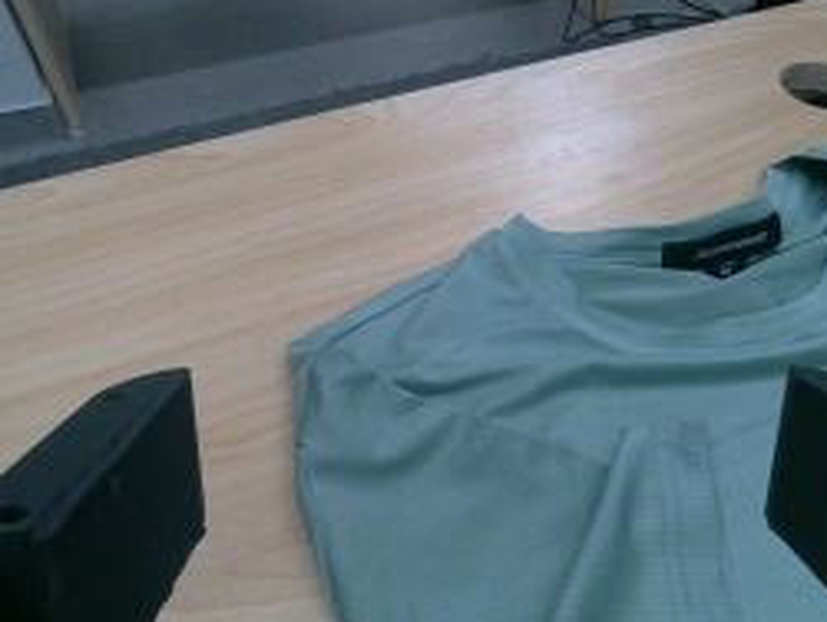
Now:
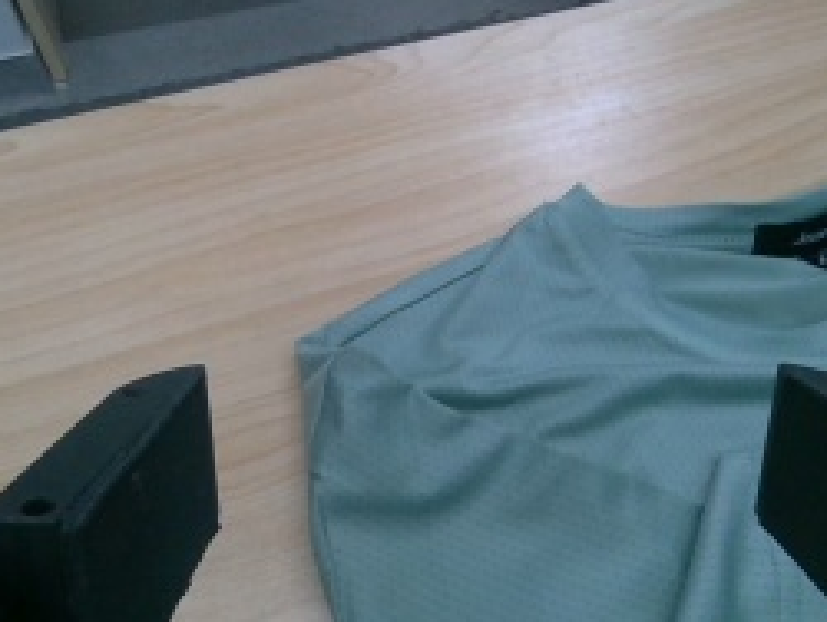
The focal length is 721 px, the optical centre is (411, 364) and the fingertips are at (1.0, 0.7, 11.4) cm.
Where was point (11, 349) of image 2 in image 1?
[57, 355]
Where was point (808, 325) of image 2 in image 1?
[705, 324]
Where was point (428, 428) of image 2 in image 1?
[391, 408]
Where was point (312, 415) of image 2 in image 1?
[299, 400]
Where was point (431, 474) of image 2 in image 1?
[392, 442]
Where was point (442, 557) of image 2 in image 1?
[400, 505]
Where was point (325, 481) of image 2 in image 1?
[309, 449]
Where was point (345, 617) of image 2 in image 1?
[323, 548]
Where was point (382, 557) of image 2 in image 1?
[352, 506]
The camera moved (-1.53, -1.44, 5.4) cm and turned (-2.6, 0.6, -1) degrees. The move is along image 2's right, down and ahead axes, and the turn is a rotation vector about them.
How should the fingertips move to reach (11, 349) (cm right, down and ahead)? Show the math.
Same point in image 1: (57, 355)
Lens distortion: small
Corrected for the turn = (57, 355) rotated by (2.6, -0.6, 1) degrees = (47, 316)
Disparity in x = 47 - 11 = 36 px
Pixels from centre = 47 - 411 = -364 px
Depth = (focal length · move right - pixels from centre · move ahead) / disparity = (721 · (-1.53) - (-364) · 5.4) / 36 = (-1103.13 - (-1965.6)) / 36 = 862.47 / 36 = 24.0 cm
Right of the camera = (x - centre x) · depth / focal length = (11 - 411) · 24.0 / 721 = -13.3 cm
Down from the camera = (y - centre y) · depth / focal length = (349 - 364) · 24.0 / 721 = -0.5 cm
Offset = (right, down, depth) - fingertips = (-13.3, -0.5, 24.0) - (1.0, 0.7, 11.4) = (-14.3, -1.2, 12.6) cm
Would the fingertips close on that exact spot? no
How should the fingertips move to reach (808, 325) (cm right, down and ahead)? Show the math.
Same point in image 1: (705, 324)
Lens distortion: small
Corrected for the turn = (705, 324) rotated by (2.6, -0.6, 1) degrees = (698, 296)
Disparity in x = 698 - 808 = -110 px
Pixels from centre = 698 - 411 = 287 px
Depth = (focal length · move right - pixels from centre · move ahead) / disparity = (721 · (-1.53) - 287 · 5.4) / (-110) = (-1103.13 - 1549.8) / (-110) = -2652.93 / (-110) = 24.1 cm
Right of the camera = (x - centre x) · depth / focal length = (808 - 411) · 24.1 / 721 = 13.3 cm
Down from the camera = (y - centre y) · depth / focal length = (325 - 364) · 24.1 / 721 = -1.3 cm
Offset = (right, down, depth) - fingertips = (13.3, -1.3, 24.1) - (1.0, 0.7, 11.4) = (12.3, -2.0, 12.7) cm
Would the fingertips close on that exact spot? no
